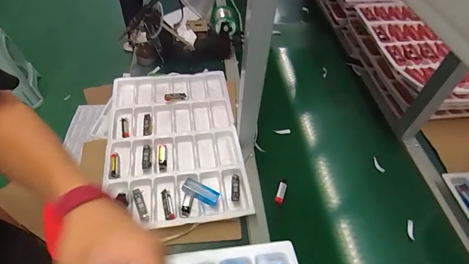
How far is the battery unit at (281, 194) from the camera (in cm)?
65.4
